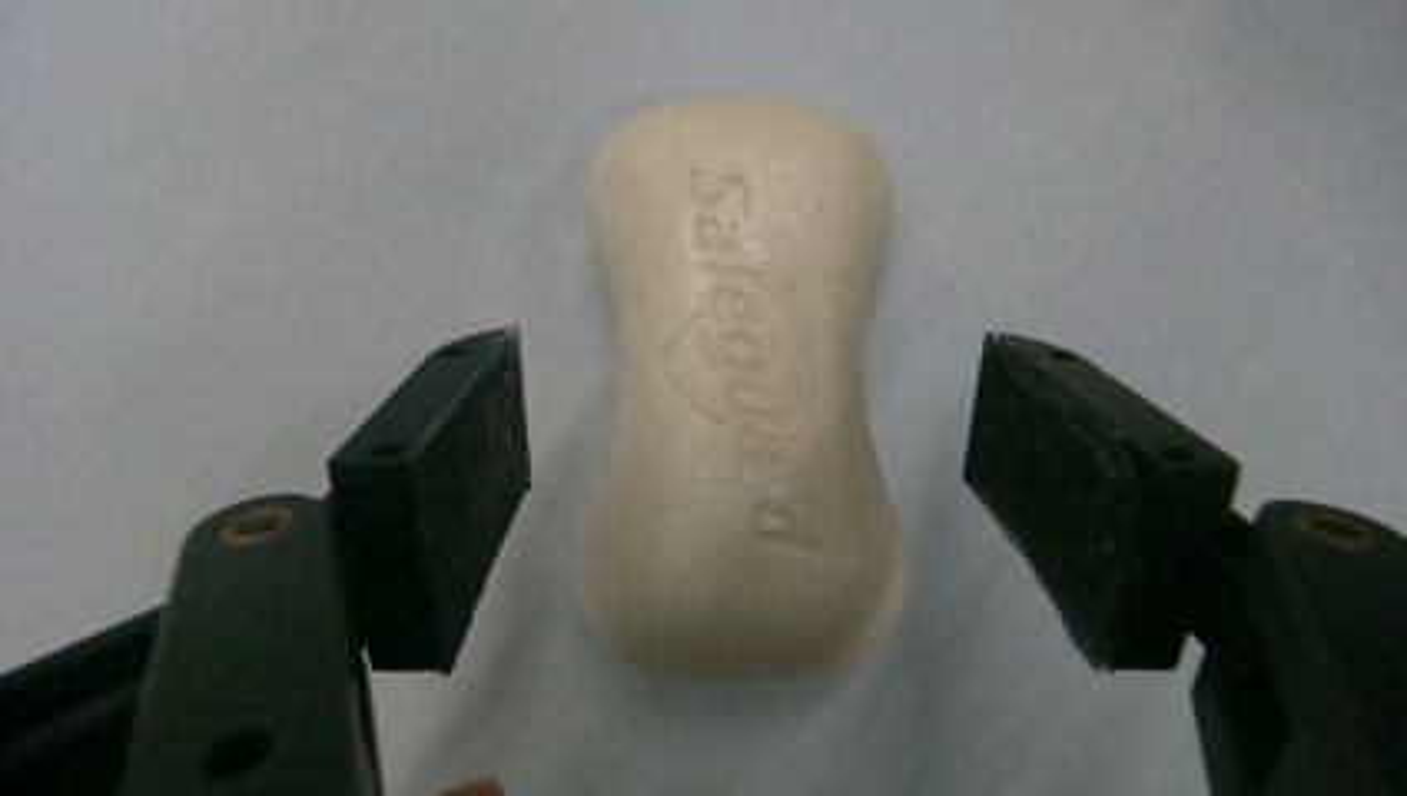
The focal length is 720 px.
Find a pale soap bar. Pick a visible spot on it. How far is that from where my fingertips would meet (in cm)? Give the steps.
Where the fingertips would meet: pixel (735, 367), depth ≈ 10.8 cm
Pale soap bar: pixel (744, 542), depth ≈ 10.0 cm
Forward = object depth - fingertip depth = 10.0 - 10.8 = -0.8 cm
Right of the fingertips ≈ 0.1 cm
Down from the fingertips ≈ 2.5 cm
Total distance = √(forward² + right² + down²) = √((-0.8)² + 0.1² + 2.5²) = 2.6 cm
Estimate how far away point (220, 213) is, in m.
0.135
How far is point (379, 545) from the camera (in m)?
0.072
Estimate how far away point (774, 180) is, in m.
0.109
